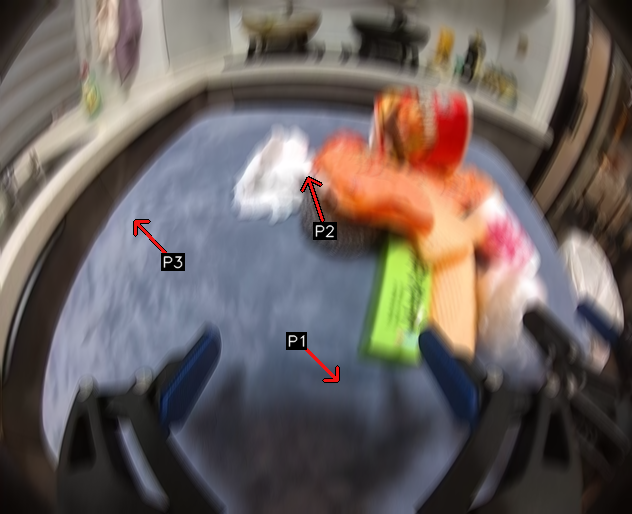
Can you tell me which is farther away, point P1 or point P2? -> Point P2
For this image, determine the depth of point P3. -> 235 mm
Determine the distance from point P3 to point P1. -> 280 mm
